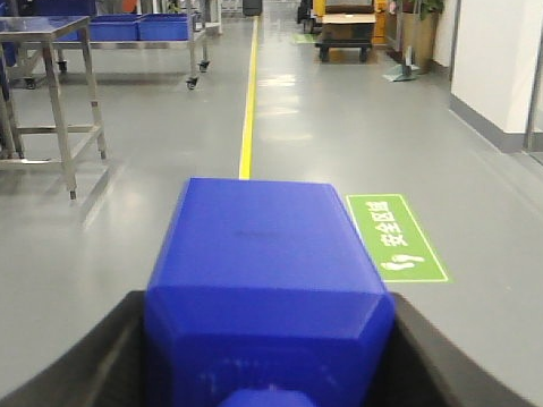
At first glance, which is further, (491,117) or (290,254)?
(491,117)

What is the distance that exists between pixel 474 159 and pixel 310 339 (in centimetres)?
322.9

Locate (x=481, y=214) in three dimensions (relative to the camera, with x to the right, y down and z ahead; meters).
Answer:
(0.921, 0.050, 2.487)

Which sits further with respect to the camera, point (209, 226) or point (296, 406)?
point (209, 226)

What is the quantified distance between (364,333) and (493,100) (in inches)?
138.44

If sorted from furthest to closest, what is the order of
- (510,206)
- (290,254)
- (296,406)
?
1. (510,206)
2. (290,254)
3. (296,406)

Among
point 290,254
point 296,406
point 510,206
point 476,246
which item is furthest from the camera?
point 510,206

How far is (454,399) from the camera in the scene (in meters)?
0.080

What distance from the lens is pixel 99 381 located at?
0.084 metres

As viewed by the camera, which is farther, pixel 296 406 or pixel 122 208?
pixel 122 208

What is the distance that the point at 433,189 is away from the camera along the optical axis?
2.739 meters

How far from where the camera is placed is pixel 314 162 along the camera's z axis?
3.099 meters

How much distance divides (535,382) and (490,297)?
0.402 meters

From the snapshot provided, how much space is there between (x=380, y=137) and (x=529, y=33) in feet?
3.213

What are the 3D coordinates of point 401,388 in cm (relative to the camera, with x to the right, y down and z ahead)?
(2.3, 3.2, 9.9)

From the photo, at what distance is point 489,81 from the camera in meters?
3.353

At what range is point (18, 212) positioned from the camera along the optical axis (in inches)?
100.94

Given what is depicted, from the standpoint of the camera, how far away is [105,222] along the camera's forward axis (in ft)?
8.049

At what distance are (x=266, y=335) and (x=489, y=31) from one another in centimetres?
362.2

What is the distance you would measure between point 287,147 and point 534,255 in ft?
5.179

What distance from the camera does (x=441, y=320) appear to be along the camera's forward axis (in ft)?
5.887

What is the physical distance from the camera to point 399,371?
100mm

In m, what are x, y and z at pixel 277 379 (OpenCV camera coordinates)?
(0.001, 0.030, 0.096)
